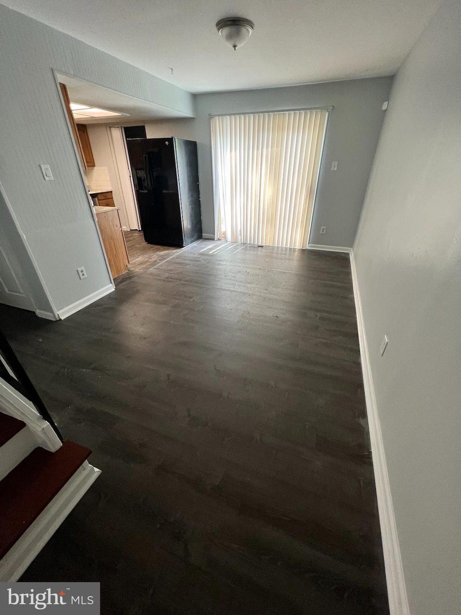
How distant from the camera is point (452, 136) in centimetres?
116

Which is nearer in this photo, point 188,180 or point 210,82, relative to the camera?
point 210,82

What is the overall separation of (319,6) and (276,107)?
2.18 metres

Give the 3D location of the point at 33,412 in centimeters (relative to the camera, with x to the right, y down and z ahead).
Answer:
(-85, 45, 106)

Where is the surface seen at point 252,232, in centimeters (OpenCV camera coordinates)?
(42, -144, 476)

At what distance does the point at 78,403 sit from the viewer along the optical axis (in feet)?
5.41

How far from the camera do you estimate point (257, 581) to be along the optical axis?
941mm

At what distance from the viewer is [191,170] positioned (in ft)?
14.6

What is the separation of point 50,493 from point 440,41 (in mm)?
3225

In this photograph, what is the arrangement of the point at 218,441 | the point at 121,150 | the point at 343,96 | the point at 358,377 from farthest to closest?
1. the point at 121,150
2. the point at 343,96
3. the point at 358,377
4. the point at 218,441

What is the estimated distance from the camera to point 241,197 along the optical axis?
14.9 ft

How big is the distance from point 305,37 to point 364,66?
3.86 ft

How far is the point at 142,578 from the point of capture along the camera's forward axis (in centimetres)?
95

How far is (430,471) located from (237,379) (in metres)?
1.19

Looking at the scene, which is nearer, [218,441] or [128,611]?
[128,611]

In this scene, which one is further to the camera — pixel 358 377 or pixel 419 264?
pixel 358 377

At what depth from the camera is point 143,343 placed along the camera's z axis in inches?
87.1

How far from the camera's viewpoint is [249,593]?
3.00ft

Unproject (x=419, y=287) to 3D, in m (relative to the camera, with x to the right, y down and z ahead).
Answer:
(0.90, -0.09, 1.18)

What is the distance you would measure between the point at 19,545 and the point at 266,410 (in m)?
1.27

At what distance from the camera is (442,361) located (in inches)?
34.4

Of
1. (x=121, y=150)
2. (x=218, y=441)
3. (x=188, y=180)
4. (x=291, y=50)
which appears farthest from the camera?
(x=121, y=150)

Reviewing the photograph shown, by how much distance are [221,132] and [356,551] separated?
5.13 m
